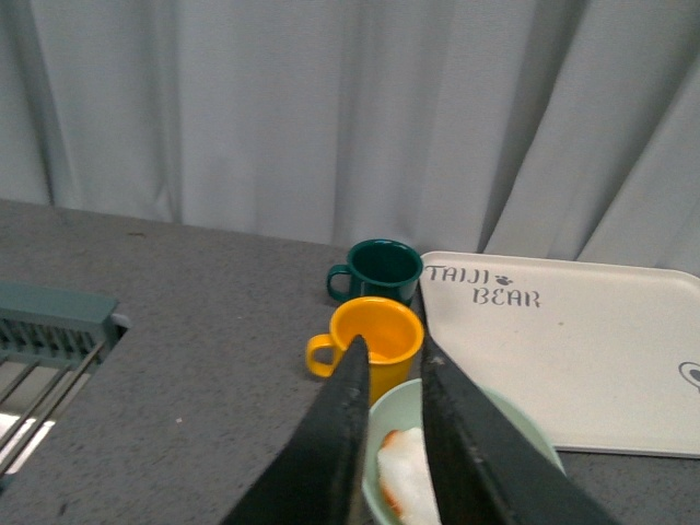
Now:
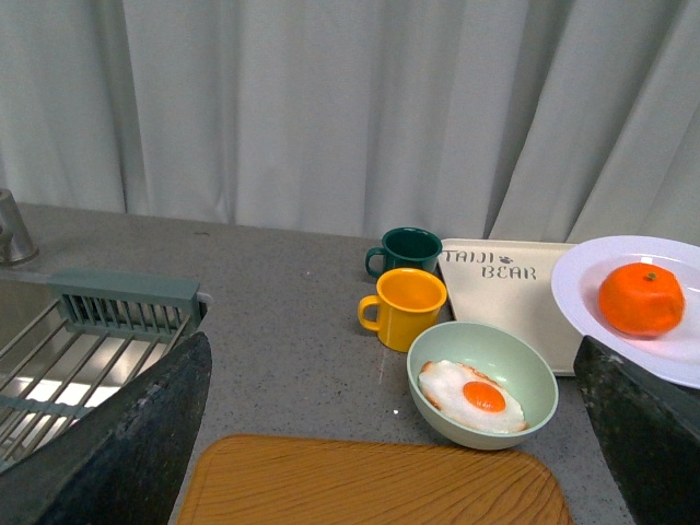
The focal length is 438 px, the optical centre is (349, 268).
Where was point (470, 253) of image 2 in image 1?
[461, 270]
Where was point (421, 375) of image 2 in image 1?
[381, 453]
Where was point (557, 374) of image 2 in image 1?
[561, 449]
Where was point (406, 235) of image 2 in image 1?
[378, 251]
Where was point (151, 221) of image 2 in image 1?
[79, 217]
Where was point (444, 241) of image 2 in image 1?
[429, 254]
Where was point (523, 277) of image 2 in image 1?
[524, 304]
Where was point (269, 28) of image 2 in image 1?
out of view
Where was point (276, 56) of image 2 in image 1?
[220, 14]
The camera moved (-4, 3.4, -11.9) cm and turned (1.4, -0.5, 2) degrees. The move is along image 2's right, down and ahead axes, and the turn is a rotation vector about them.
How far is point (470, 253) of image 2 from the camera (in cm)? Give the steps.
Match in image 1: (461, 270)
Lens distortion: small
Corrected for the turn = (461, 270) rotated by (-1.4, 0.5, -2) degrees = (465, 277)
Parallax in y = 277 - 253 = 24 px
Pixels from centre = 277 - 268 = 9 px
Depth = (focal length * move down - pixels from centre * move ahead) / parallax = (438 * 3.4 - 9 * (-11.9)) / 24 = (1489.2 - (-107.1)) / 24 = 1596.3 / 24 = 66.5 cm
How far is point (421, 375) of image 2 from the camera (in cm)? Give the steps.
Match in image 1: (381, 453)
Lens distortion: small
Corrected for the turn = (381, 453) rotated by (-1.4, 0.5, -2) degrees = (392, 465)
Parallax in y = 465 - 375 = 90 px
Pixels from centre = 465 - 268 = 197 px
Depth = (focal length * move down - pixels from centre * move ahead) / parallax = (438 * 3.4 - 197 * (-11.9)) / 90 = (1489.2 - (-2344.3)) / 90 = 3833.5 / 90 = 42.6 cm
